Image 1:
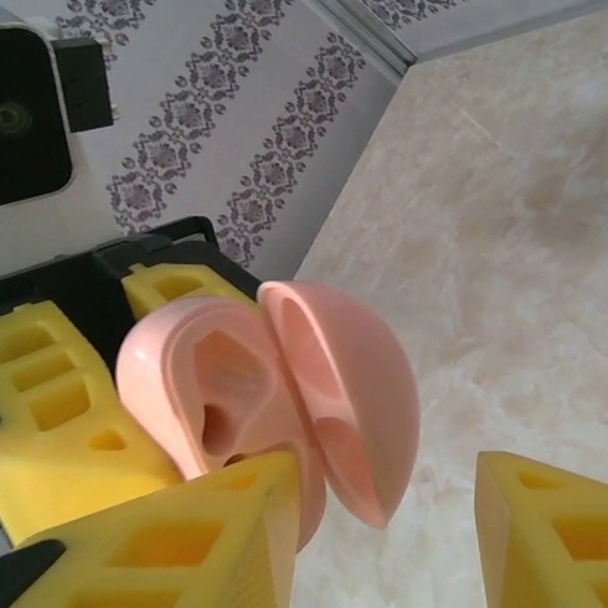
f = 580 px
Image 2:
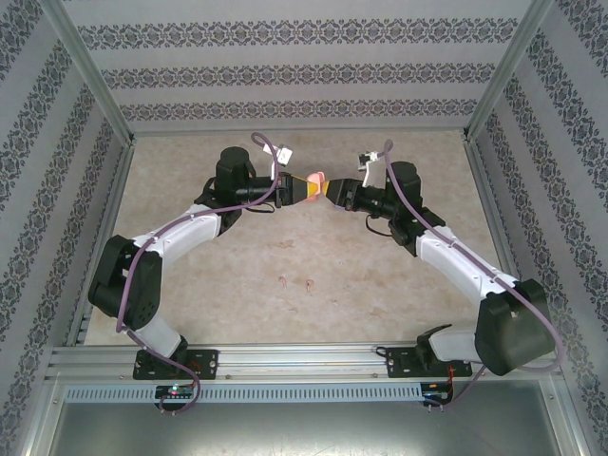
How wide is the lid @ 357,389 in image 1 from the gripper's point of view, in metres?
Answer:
About 0.019 meters
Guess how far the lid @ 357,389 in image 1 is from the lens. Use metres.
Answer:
About 0.091 meters
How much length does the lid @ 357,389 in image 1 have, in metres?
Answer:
About 0.040 meters
